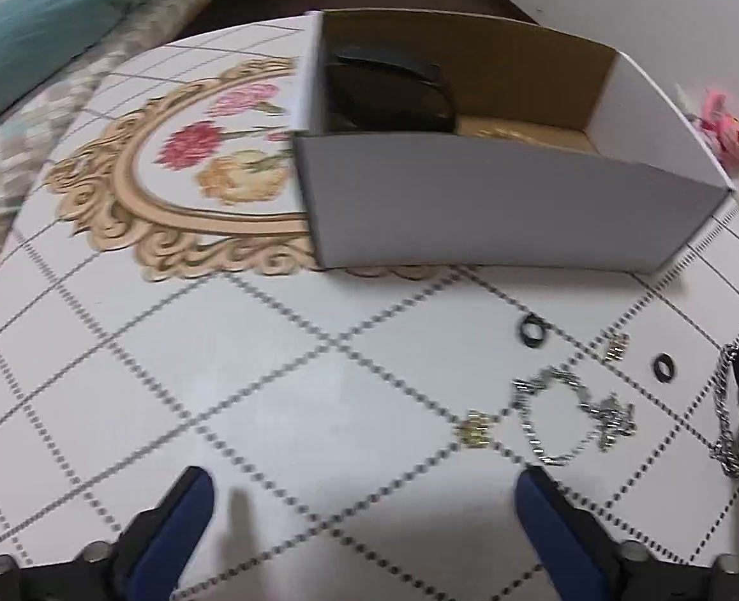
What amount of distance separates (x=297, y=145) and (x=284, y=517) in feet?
0.396

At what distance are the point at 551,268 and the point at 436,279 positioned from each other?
2.23 inches

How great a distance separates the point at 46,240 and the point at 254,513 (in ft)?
0.695

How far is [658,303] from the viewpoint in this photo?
16.2cm

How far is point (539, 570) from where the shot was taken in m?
0.107

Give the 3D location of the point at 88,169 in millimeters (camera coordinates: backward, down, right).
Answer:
(-213, -101, -194)

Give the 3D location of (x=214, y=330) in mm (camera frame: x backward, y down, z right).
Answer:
(-153, 11, -64)

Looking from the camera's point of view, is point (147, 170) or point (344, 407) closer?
point (344, 407)

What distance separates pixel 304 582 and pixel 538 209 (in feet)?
0.516

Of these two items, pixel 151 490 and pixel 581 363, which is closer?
pixel 151 490

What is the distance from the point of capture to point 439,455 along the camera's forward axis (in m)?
0.129

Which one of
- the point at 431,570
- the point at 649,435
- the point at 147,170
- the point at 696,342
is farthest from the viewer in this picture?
the point at 147,170

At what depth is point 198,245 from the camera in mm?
174

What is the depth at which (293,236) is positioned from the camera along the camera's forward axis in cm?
17.5

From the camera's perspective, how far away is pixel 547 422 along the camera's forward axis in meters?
0.135

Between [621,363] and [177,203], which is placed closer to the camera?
[621,363]

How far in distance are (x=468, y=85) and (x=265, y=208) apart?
5.36 inches

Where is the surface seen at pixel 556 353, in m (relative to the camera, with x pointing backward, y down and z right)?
(-0.148, 0.020, 0.078)

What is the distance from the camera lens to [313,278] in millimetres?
164

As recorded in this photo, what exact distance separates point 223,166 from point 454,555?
0.712 feet

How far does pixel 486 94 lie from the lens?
206mm

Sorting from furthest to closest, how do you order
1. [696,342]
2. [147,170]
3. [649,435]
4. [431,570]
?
[147,170]
[696,342]
[649,435]
[431,570]

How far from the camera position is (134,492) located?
0.391ft
